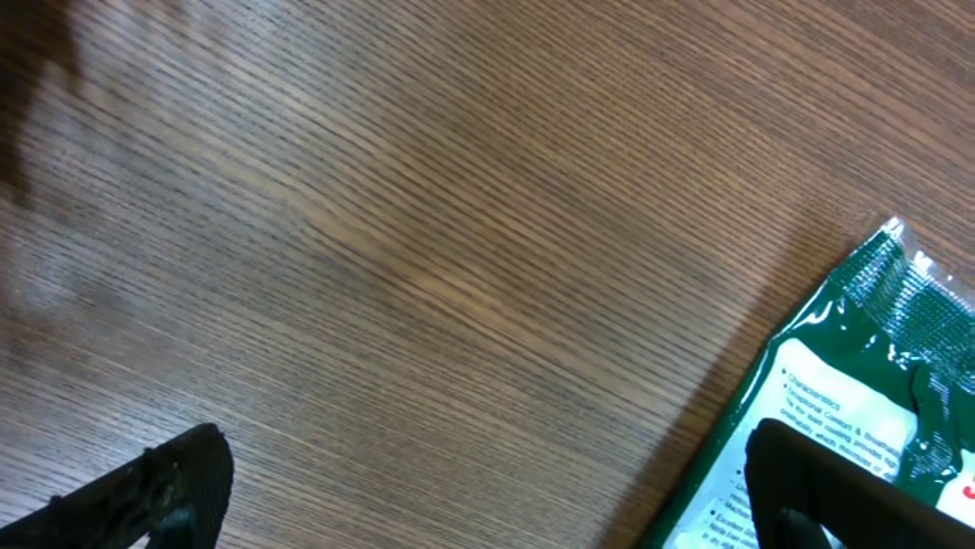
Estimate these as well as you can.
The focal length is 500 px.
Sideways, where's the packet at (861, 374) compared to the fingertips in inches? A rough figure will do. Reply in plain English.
5 in right.
